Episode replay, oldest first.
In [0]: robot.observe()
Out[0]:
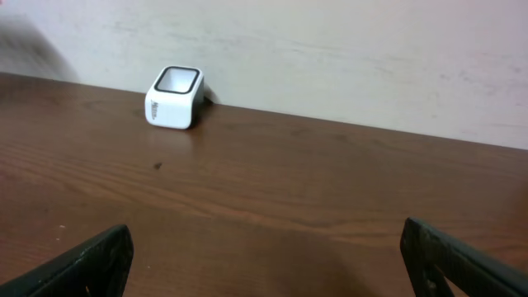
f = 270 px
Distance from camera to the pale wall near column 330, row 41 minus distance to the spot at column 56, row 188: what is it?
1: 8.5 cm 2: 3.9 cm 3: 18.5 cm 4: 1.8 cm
3: 18.5 cm
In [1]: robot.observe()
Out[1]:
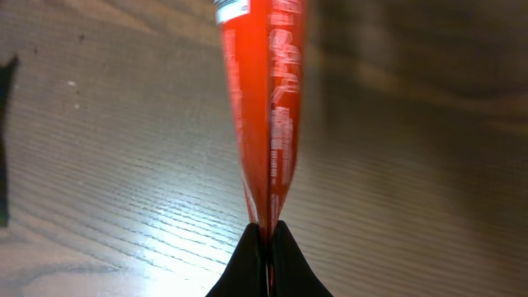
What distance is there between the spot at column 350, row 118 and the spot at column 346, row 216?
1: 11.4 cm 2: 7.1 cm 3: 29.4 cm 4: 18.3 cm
2: 7.1 cm
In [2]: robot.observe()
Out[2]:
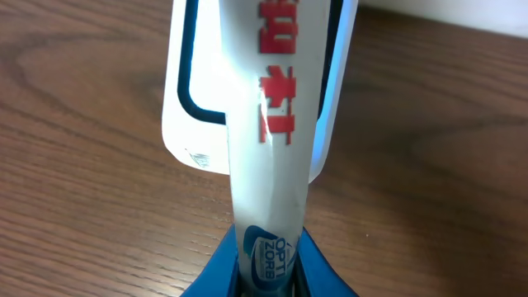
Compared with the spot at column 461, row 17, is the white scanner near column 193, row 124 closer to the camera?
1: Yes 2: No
1: Yes
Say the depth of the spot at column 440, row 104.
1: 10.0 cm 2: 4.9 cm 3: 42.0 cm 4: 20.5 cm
4: 20.5 cm
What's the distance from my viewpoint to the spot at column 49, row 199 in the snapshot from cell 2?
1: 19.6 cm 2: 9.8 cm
1: 19.6 cm
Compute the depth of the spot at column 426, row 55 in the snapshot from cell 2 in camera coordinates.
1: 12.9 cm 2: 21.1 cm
2: 21.1 cm
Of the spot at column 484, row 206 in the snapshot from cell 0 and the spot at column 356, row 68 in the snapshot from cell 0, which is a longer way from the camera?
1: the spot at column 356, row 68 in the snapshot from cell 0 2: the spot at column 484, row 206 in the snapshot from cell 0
1: the spot at column 356, row 68 in the snapshot from cell 0
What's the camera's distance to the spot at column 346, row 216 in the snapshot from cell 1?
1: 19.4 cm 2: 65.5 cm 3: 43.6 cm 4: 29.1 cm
1: 19.4 cm
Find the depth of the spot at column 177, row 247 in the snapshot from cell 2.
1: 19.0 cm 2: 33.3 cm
1: 19.0 cm
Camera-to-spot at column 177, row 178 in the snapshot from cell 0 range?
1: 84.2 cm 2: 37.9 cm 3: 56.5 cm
2: 37.9 cm
